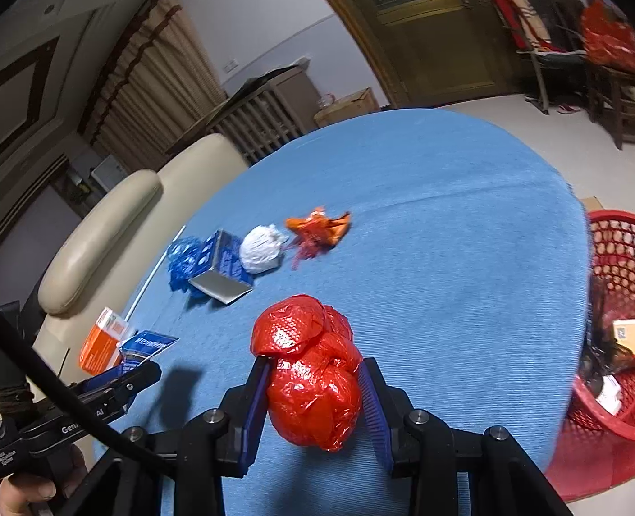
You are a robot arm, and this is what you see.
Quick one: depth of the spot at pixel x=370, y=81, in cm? 207
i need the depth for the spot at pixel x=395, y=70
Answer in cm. 195
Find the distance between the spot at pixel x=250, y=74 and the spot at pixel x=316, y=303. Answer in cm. 288
